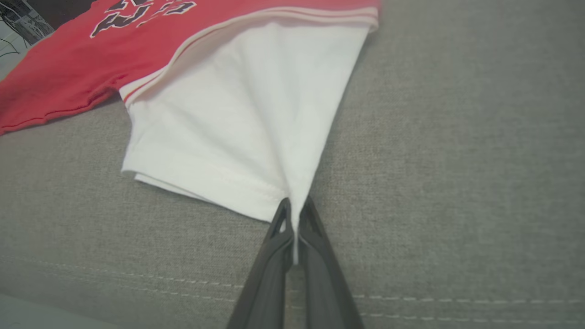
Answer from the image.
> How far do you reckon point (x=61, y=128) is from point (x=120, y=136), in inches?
3.1 in
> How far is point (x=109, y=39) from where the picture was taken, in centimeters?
18.0 cm
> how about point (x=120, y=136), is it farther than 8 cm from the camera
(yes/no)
yes
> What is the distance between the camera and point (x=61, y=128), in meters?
0.173 m
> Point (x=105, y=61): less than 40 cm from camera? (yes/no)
yes
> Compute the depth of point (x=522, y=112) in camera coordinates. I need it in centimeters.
8.3 cm
